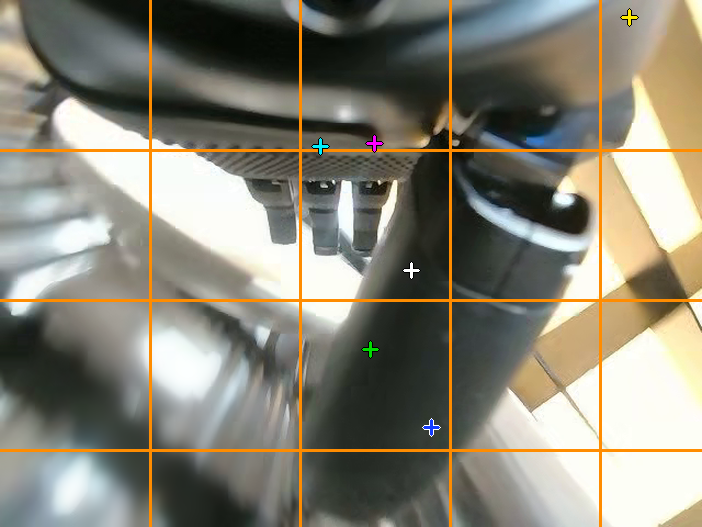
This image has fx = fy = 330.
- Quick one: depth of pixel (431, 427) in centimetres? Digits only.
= 7.5
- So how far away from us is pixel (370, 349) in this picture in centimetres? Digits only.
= 7.2
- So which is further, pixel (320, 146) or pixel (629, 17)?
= pixel (320, 146)
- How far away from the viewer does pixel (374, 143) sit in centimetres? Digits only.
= 6.1
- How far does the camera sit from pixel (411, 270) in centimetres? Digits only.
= 6.2
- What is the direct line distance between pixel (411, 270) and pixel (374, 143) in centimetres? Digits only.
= 2.4
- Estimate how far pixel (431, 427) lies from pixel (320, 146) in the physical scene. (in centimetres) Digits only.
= 6.4
